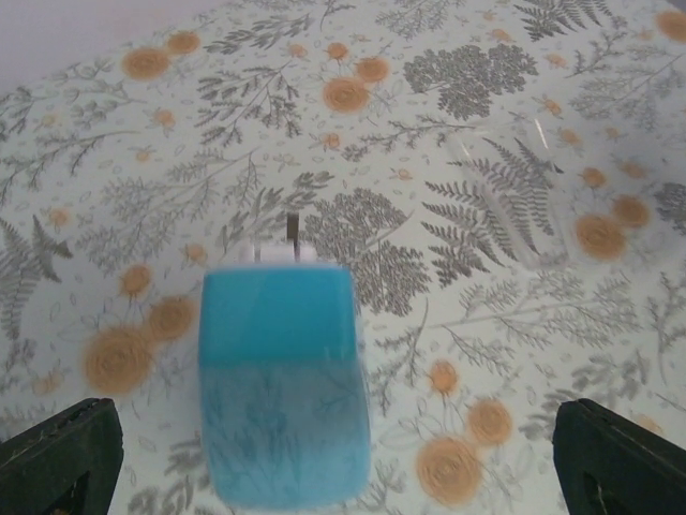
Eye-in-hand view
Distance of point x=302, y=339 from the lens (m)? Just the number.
0.112
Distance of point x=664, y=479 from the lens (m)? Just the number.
0.065
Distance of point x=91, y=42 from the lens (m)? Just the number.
0.394
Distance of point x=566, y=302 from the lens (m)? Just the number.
0.340
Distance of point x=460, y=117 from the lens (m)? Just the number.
0.408
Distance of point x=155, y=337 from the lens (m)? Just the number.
0.304
